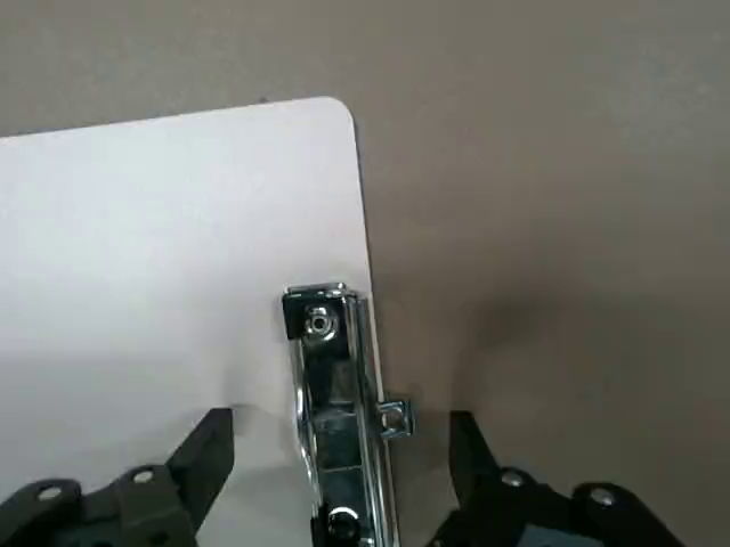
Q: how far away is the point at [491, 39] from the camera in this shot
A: 14.5 centimeters.
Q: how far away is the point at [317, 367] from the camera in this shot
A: 14.4 centimeters.
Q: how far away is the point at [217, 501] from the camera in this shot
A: 16.2 centimeters.
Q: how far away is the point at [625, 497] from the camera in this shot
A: 9.2 centimeters.
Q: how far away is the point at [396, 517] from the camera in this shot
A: 16.1 centimeters.
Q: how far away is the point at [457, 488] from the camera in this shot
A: 12.5 centimeters.
